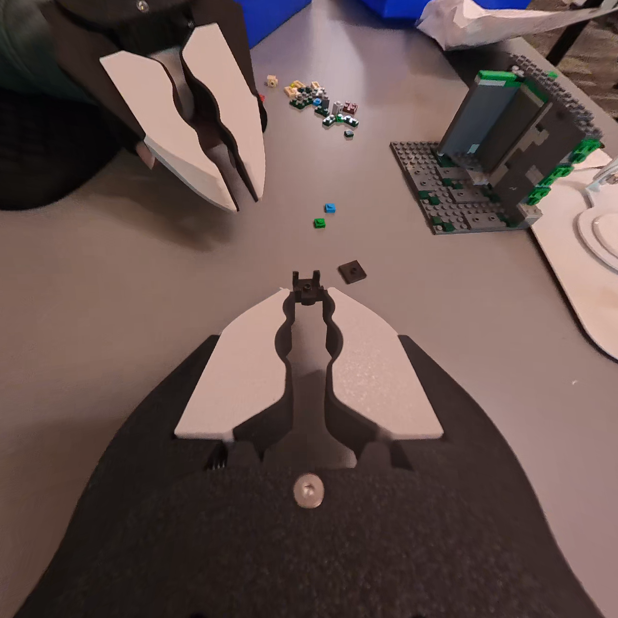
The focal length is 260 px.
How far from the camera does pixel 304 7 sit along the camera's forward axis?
0.433 meters

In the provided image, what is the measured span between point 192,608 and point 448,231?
0.845 ft

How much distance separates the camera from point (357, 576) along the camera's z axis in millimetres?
40

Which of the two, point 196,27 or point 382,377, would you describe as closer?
point 382,377

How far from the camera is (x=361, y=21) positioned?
43.3 centimetres

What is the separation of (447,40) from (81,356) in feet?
1.951

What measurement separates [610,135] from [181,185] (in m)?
0.536

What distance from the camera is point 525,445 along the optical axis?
155mm

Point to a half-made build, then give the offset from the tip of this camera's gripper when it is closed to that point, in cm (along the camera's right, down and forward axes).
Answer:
(501, 150), offset (18.0, -13.9, 9.8)

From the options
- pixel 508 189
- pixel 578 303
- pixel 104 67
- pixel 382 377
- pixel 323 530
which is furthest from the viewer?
pixel 508 189

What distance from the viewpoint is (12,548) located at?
113mm

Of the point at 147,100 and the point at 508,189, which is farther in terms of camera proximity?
the point at 508,189

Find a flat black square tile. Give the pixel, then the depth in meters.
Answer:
(351,271), 0.196 meters

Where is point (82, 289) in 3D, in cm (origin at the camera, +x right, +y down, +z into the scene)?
(-14.9, -1.3, 17.0)

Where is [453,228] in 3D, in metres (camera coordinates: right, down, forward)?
(0.124, -0.070, 0.224)

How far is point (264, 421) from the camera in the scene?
6.8 centimetres

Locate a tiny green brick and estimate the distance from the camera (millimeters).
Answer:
[319,223], 213 millimeters

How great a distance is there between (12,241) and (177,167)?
14.2 centimetres

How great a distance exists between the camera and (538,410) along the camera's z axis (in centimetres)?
16.5

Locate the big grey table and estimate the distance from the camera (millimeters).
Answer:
[435, 317], 188 millimeters

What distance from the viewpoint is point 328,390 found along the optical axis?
75mm
